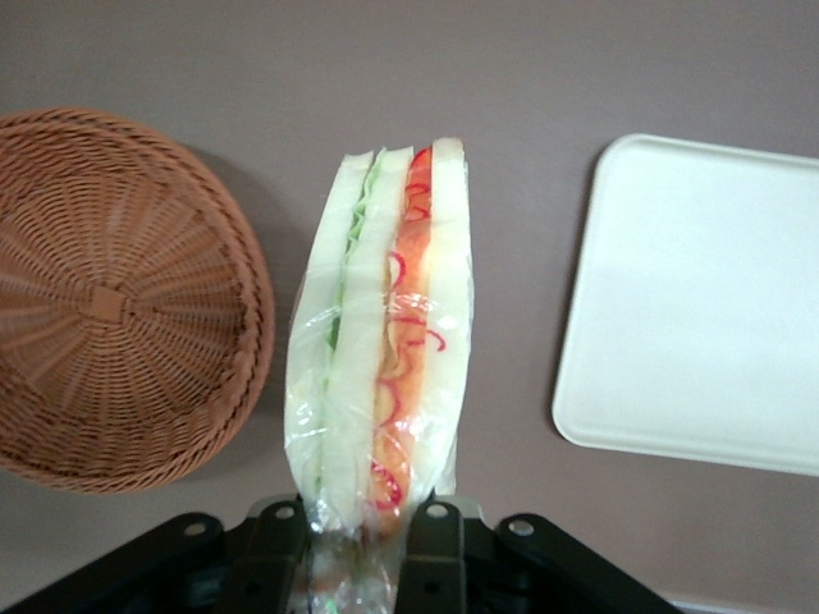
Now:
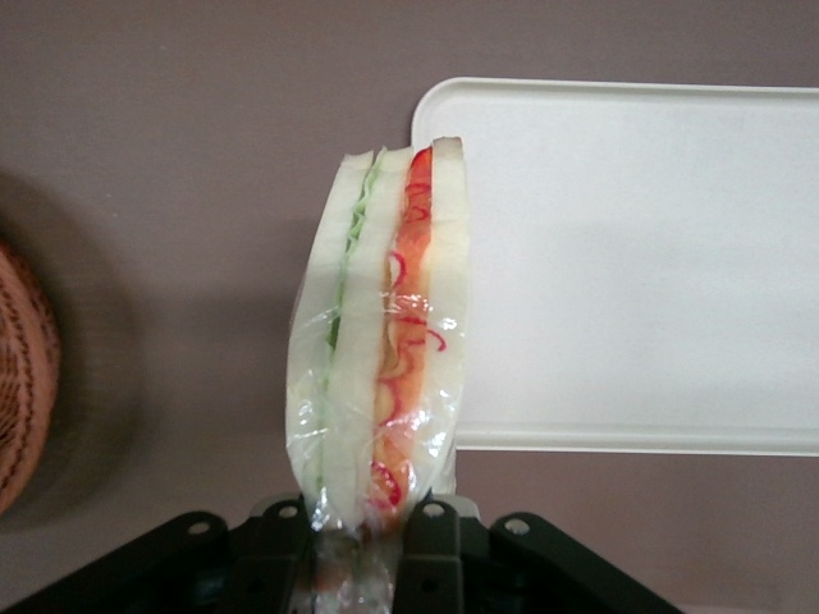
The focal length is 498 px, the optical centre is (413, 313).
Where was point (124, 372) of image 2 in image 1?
hidden
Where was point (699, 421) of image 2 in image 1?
[796, 444]
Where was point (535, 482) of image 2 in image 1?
[648, 483]
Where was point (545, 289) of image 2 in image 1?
[682, 317]
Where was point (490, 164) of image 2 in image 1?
[653, 207]
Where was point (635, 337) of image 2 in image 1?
[751, 366]
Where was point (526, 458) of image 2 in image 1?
[643, 461]
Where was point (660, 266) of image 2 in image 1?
[781, 308]
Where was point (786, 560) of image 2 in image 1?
out of view
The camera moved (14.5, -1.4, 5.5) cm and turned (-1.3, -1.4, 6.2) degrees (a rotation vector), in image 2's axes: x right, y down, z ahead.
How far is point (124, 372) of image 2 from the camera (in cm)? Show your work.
Same point in image 1: hidden, so can't triangulate
Depth by eye ≈ 38.0 cm
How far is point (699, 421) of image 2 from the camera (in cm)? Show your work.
Same point in image 1: (796, 444)
Lens distortion: small
With the camera's turn undone = (796, 444) rotated by (1.3, 1.4, -6.2) degrees = (825, 391)
Disparity in x = 825 - 699 = 126 px
Pixels from centre = 825 - 413 = 412 px
Depth = (focal length × move right - pixels from centre × move ahead) / disparity = (498 × 14.5 - 412 × 5.5) / 126 = (7221 - 2266) / 126 = 4955 / 126 = 39.3 cm
